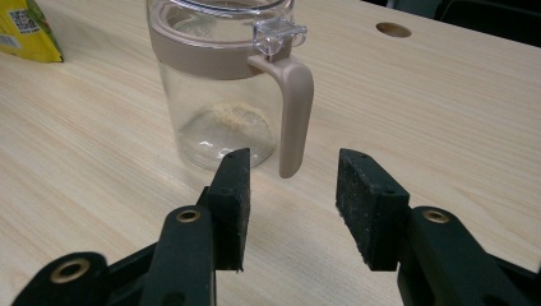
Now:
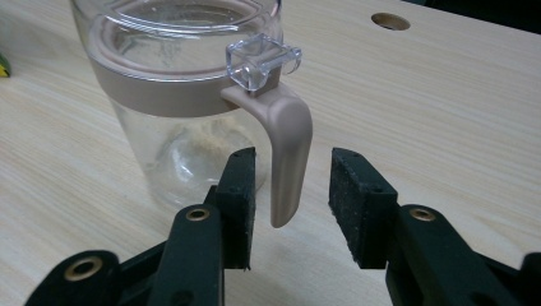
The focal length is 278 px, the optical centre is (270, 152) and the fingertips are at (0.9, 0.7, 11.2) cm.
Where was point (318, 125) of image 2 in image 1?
[321, 110]
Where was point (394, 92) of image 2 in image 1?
[392, 88]
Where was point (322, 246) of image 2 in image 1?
[324, 204]
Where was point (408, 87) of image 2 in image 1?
[405, 84]
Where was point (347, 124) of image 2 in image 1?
[347, 111]
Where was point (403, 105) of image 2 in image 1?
[399, 98]
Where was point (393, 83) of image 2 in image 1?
[391, 80]
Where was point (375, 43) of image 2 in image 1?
[377, 47]
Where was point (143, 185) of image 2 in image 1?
[173, 148]
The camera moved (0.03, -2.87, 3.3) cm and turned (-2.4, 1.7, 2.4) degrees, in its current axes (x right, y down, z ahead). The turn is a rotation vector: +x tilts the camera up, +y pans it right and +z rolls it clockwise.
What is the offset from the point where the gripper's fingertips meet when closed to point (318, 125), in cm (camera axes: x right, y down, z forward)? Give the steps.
In image 1: (321, 110)
Lens distortion: small
With the camera's turn undone = (321, 110) rotated by (2.4, -1.7, -2.4) degrees = (311, 96)
Parallax in y = 96 - 125 = -29 px
Pixels from centre = 96 - 152 = -56 px
Depth = (focal length * move down - pixels from centre * move ahead) / parallax = (278 * (-2.87) - (-56) * 3.3) / (-29) = (-797.86 - (-184.8)) / (-29) = -613.06 / (-29) = 21.1 cm
Right of the camera = (x - centre x) * depth / focal length = (318 - 270) * 21.1 / 278 = 3.6 cm
Down from the camera = (y - centre y) * depth / focal length = (125 - 152) * 21.1 / 278 = -2.0 cm
From the fingertips = (right, down, depth) - fingertips = (3.6, -2.0, 21.1) - (0.9, 0.7, 11.2) = (2.7, -2.7, 9.9) cm
Between the fingers? no
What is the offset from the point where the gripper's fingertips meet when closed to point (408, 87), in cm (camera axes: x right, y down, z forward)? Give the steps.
In image 1: (405, 84)
Lens distortion: small
With the camera's turn undone = (405, 84) rotated by (2.4, -1.7, -2.4) degrees = (393, 67)
Parallax in y = 67 - 87 = -20 px
Pixels from centre = 67 - 152 = -85 px
Depth = (focal length * move down - pixels from centre * move ahead) / parallax = (278 * (-2.87) - (-85) * 3.3) / (-20) = (-797.86 - (-280.5)) / (-20) = -517.36 / (-20) = 25.9 cm
Right of the camera = (x - centre x) * depth / focal length = (408 - 270) * 25.9 / 278 = 12.9 cm
Down from the camera = (y - centre y) * depth / focal length = (87 - 152) * 25.9 / 278 = -6.1 cm
From the fingertips = (right, down, depth) - fingertips = (12.9, -6.1, 25.9) - (0.9, 0.7, 11.2) = (12.0, -6.8, 14.7) cm
Between the fingers? no
